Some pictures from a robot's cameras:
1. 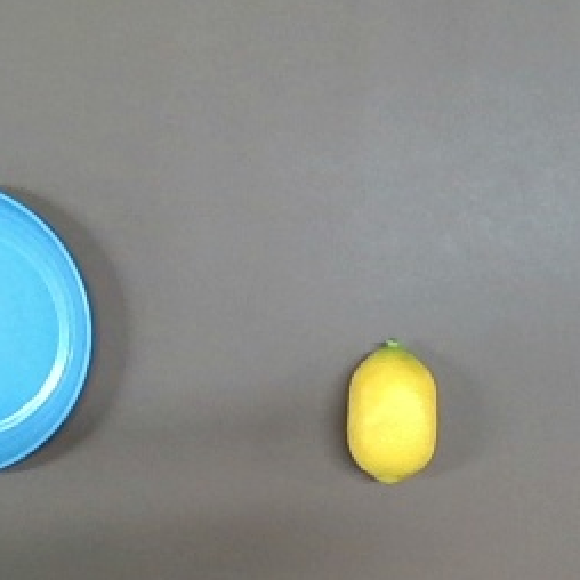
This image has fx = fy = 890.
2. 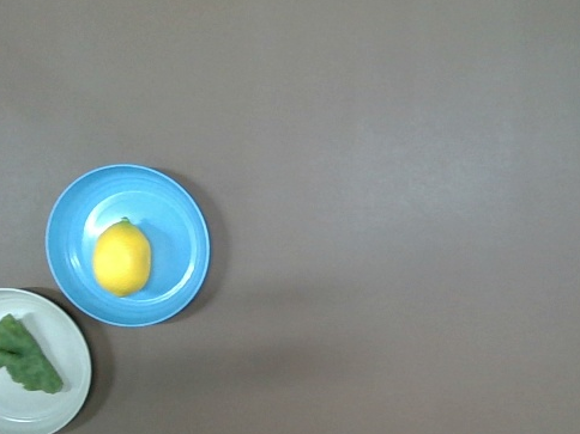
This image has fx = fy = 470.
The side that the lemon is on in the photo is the left.
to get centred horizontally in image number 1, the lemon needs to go left.
